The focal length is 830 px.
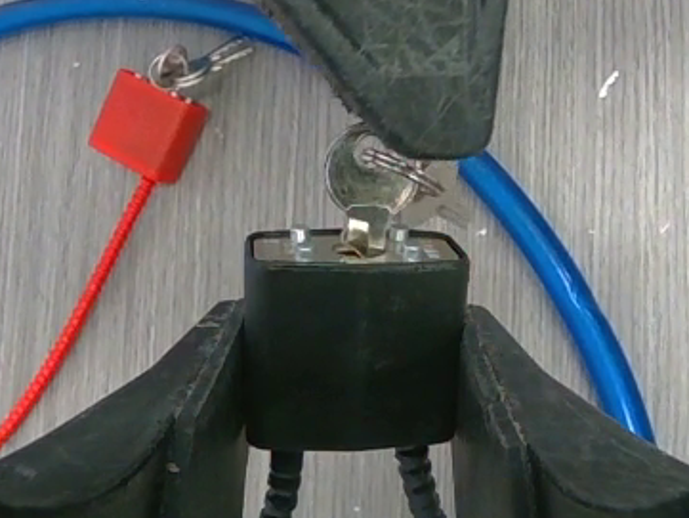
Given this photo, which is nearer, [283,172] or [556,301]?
[556,301]

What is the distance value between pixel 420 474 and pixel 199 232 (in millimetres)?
181

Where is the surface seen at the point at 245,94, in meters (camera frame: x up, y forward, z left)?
(0.060, 0.300, 0.036)

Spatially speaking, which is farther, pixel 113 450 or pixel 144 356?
pixel 144 356

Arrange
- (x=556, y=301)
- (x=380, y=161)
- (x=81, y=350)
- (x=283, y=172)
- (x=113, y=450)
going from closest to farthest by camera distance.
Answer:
(x=113, y=450) < (x=380, y=161) < (x=556, y=301) < (x=283, y=172) < (x=81, y=350)

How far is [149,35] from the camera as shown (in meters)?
0.316

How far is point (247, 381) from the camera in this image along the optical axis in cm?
12.6

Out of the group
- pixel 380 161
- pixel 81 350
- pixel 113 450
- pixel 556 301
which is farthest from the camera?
pixel 81 350

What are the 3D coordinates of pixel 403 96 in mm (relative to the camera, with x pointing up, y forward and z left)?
(20, 100, -7)

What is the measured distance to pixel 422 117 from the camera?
10.2 centimetres

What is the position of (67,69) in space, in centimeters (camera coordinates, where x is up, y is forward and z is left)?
(7.5, 32.7, 11.0)

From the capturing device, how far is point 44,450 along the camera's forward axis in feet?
0.272

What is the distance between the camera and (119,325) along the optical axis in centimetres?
30.8

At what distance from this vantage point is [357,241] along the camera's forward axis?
0.122 m

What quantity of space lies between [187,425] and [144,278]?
0.224 meters

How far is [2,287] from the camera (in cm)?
32.7

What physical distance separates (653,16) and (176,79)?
0.535 ft

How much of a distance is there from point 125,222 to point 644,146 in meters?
0.181

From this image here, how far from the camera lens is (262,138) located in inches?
11.66

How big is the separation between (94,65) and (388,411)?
24.4 cm

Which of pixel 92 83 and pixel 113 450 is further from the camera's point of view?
pixel 92 83

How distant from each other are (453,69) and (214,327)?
56mm

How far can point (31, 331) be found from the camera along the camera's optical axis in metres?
0.321
